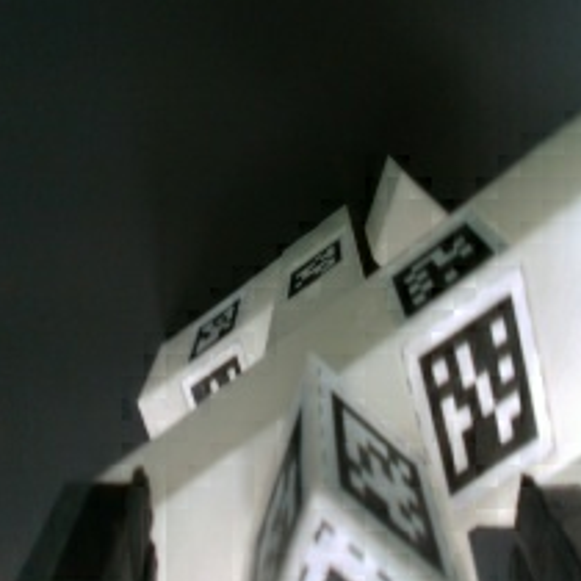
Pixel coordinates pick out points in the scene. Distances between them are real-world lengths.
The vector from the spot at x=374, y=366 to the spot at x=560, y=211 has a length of 4.1 cm.
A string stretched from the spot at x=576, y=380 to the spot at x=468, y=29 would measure 10.9 cm.
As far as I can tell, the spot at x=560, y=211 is 8.6 cm from the camera.
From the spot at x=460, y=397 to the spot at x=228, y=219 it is 12.2 cm.
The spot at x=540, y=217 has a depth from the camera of 8.9 cm.
